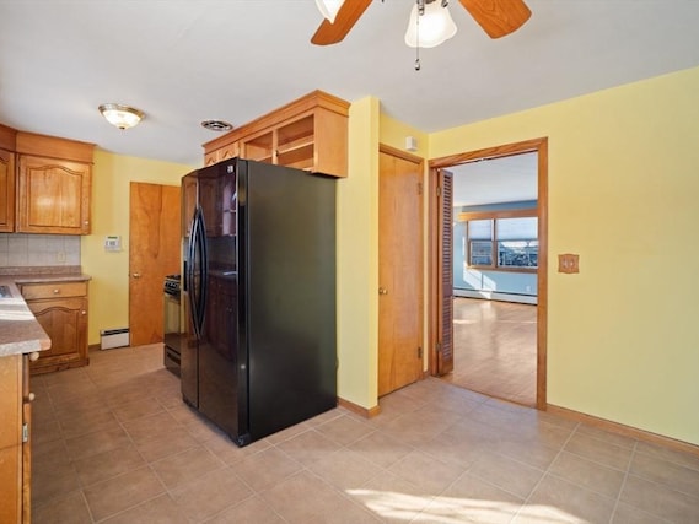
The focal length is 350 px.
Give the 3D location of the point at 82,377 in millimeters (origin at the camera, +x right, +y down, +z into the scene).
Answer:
(-2546, 1103, 3308)

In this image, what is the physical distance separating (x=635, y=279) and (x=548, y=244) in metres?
0.57

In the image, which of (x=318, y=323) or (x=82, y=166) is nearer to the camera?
(x=318, y=323)

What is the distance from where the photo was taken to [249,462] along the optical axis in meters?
2.06

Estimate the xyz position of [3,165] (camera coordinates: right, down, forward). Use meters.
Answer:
(-3.29, -0.92, 3.28)

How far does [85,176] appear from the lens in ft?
12.5

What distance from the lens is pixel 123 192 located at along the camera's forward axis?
4.26 metres

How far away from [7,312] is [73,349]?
231cm

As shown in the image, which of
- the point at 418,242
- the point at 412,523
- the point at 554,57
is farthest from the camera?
the point at 418,242

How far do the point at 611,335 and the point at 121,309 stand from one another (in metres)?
4.96

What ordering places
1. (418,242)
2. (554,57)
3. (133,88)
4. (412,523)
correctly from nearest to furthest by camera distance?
(412,523) → (554,57) → (133,88) → (418,242)

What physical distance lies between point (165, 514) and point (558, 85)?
339cm

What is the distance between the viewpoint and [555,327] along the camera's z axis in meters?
2.69

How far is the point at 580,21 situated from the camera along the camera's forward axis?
1.73 meters

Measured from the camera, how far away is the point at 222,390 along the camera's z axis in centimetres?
233

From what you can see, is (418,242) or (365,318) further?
(418,242)

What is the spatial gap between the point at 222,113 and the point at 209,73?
68 centimetres

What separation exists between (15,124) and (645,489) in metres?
5.42

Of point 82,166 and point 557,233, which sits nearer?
point 557,233

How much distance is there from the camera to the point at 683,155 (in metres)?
2.21

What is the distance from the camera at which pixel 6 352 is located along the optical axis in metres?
1.10

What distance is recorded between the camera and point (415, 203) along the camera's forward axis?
3.30 m

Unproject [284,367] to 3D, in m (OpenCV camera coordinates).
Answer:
(-0.46, 0.74, 2.44)
